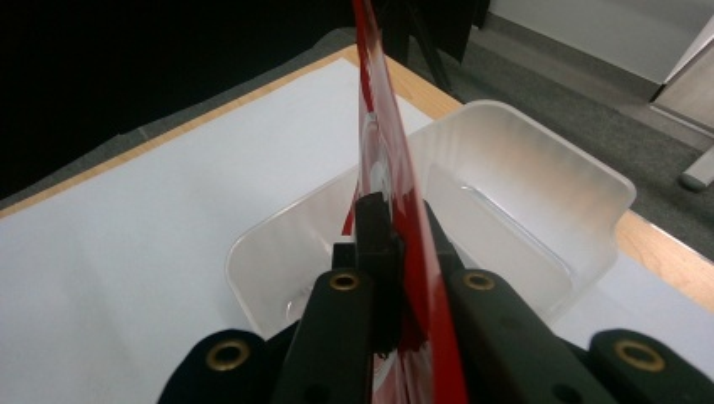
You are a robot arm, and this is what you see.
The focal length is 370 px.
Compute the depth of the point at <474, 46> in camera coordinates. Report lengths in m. About 1.607 m
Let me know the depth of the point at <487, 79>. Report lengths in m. About 1.475 m
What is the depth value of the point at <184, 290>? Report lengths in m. About 0.299 m
